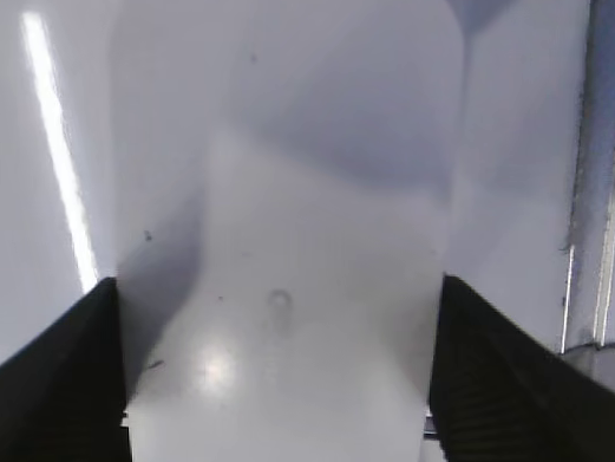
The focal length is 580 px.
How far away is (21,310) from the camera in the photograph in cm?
24.6

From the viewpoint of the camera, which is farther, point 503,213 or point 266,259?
point 503,213

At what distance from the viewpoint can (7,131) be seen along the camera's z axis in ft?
0.690

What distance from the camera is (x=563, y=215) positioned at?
0.197m

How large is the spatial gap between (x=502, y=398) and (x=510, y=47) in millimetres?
126

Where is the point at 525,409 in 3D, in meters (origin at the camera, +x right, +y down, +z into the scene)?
(0.028, 0.023, 0.077)

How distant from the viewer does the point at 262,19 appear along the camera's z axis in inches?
3.83

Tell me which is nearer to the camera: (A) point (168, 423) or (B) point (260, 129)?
(B) point (260, 129)

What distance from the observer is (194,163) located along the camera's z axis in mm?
102

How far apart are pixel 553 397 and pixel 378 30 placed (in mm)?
63

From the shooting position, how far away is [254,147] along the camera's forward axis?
0.335 feet

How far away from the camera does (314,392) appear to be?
124 mm

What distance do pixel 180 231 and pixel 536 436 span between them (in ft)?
0.212

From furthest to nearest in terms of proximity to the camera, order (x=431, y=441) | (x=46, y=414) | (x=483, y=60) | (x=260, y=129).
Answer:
(x=431, y=441) > (x=483, y=60) > (x=260, y=129) > (x=46, y=414)

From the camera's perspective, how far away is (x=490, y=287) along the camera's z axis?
21.3 cm

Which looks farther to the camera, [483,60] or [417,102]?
[483,60]

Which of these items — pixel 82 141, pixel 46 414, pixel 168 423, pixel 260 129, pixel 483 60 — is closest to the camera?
pixel 46 414

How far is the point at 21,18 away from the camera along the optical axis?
19.1 cm

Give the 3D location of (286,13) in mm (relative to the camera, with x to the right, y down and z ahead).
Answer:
(-4, -37, 97)

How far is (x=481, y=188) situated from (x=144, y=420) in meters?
0.130

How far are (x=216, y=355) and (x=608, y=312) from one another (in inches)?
5.94

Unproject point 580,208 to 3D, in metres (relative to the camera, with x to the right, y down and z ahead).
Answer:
(0.089, -0.008, 0.195)

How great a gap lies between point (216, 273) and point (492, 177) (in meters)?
0.119
